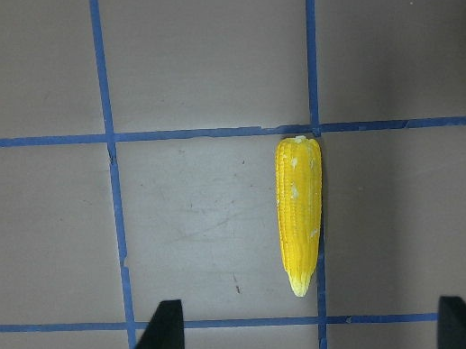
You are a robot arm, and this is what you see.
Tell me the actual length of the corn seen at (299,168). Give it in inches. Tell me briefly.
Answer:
Lengthwise, the corn seen at (299,168) comes in at around 7.1 inches.
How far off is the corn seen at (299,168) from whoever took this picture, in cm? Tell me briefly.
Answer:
From the lens, the corn seen at (299,168) is about 43.1 centimeters away.
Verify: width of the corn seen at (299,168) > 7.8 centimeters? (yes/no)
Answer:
No
